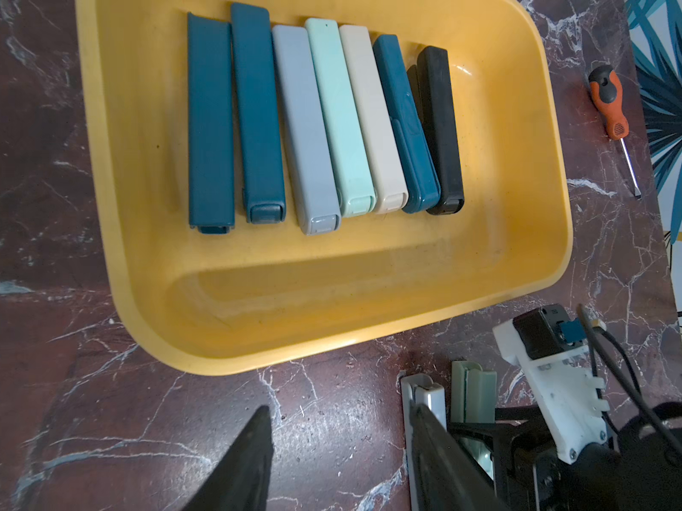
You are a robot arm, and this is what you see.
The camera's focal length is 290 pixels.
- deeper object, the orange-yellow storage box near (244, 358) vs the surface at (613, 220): the surface at (613, 220)
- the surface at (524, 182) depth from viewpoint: 29.5 centimetres
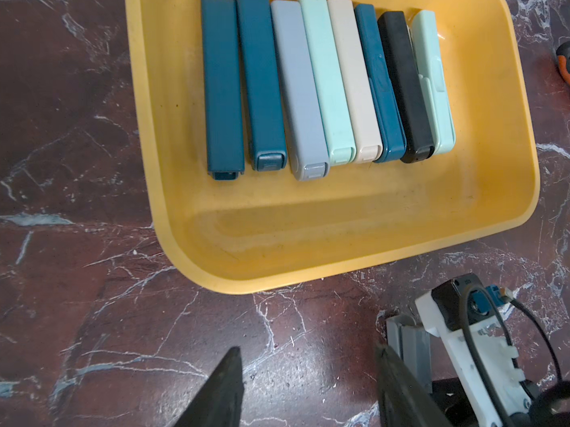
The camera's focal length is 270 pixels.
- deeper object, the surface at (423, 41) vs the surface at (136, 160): the surface at (423, 41)
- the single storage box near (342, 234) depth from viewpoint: 26.0 centimetres
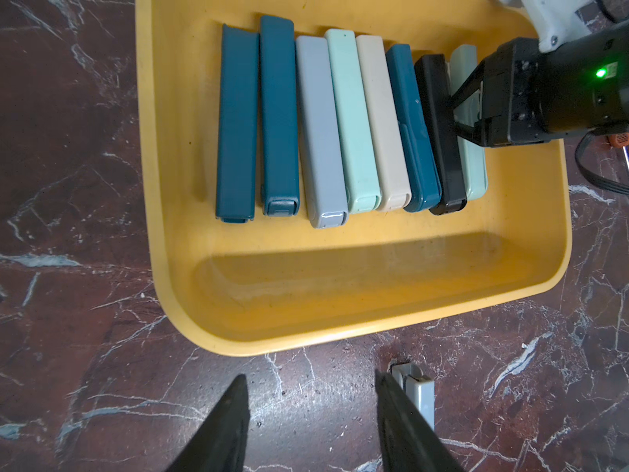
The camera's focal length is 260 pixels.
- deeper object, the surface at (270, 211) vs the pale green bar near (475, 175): the pale green bar near (475, 175)
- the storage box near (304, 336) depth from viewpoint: 16.1 centimetres
